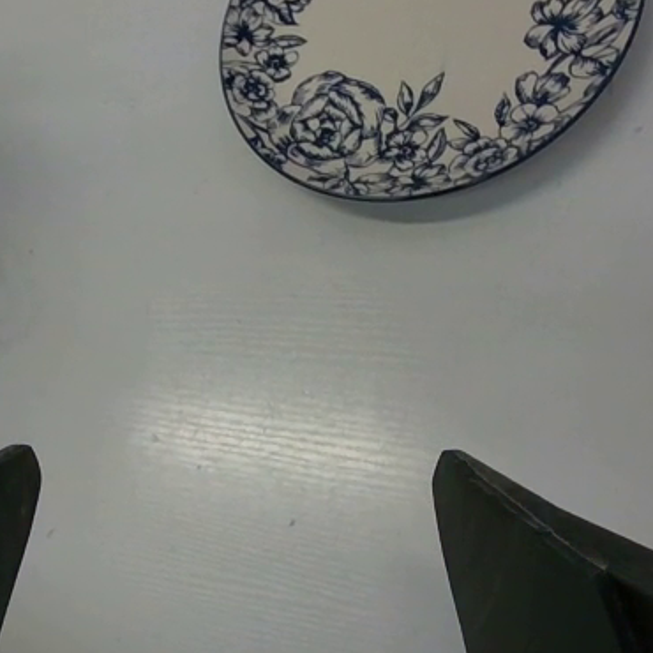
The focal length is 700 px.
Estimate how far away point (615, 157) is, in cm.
32.7
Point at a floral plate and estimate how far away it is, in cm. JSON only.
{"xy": [390, 80], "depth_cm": 36.9}
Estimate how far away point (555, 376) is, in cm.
31.7
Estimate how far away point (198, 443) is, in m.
0.375
